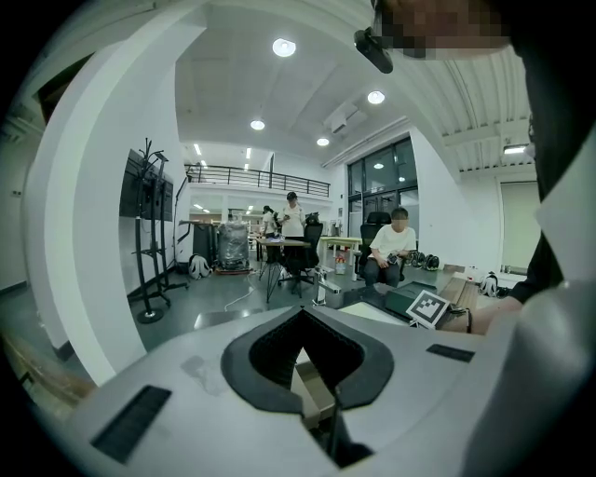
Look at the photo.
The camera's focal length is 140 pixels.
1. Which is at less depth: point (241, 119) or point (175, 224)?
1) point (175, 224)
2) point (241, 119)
1)
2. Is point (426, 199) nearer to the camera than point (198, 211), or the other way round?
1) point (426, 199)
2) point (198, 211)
1)
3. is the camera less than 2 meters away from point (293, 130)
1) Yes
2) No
2)
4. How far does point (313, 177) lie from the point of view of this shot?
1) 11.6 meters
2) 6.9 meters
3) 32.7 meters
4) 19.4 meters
2)
